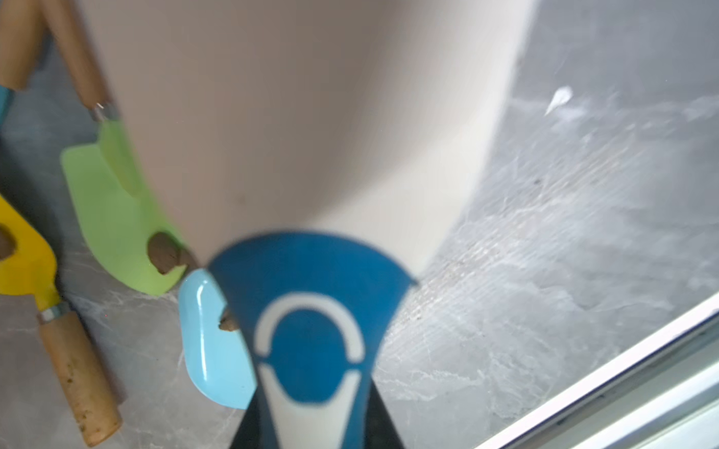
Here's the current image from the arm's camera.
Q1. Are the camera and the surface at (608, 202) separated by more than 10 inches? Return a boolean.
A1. False

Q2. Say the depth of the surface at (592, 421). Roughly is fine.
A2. 9 inches

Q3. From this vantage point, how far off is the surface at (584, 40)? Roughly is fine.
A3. 7 inches

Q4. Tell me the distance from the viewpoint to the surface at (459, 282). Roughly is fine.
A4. 8 inches

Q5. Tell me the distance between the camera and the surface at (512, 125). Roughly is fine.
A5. 7 inches

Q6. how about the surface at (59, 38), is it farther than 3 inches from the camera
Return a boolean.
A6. True

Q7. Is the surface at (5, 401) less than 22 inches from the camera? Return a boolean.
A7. True

